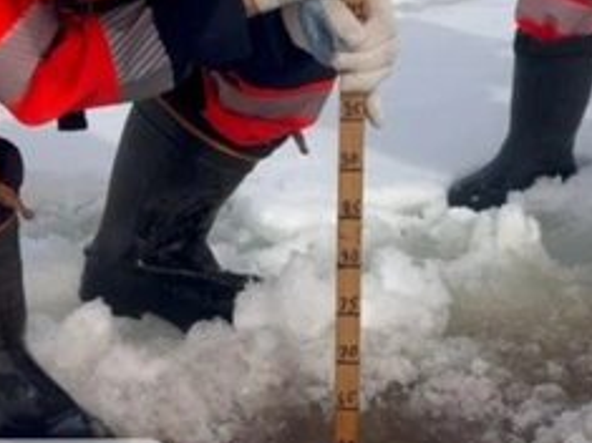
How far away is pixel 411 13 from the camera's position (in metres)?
4.26

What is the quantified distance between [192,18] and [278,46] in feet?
0.85

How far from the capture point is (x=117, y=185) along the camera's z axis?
7.13 ft

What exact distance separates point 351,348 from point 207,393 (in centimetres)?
26

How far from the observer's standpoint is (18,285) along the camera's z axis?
6.20 feet

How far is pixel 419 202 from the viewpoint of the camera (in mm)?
2531

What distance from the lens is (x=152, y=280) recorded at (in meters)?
2.12

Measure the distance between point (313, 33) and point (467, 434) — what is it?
1.94ft

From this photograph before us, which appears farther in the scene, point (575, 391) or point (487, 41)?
point (487, 41)

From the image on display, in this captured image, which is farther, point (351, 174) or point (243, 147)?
point (243, 147)

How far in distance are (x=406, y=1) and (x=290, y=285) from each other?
8.60 feet

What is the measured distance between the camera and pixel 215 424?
1882 millimetres

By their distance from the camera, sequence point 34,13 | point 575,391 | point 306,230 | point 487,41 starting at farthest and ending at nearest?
point 487,41 → point 306,230 → point 575,391 → point 34,13

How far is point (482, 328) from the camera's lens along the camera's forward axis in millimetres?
2113

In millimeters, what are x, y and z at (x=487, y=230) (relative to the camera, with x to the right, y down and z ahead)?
(321, 14, 2320)

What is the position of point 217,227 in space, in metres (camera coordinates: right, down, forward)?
(-0.14, 0.01, 2.46)

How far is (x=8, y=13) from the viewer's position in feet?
5.33

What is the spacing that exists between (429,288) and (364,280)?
0.10 m

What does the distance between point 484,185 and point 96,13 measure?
101 cm

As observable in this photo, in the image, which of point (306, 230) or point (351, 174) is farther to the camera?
point (306, 230)

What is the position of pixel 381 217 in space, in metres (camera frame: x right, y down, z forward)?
(0.15, -0.01, 2.43)

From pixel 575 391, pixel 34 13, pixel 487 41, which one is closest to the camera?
pixel 34 13

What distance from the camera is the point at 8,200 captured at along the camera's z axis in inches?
71.1
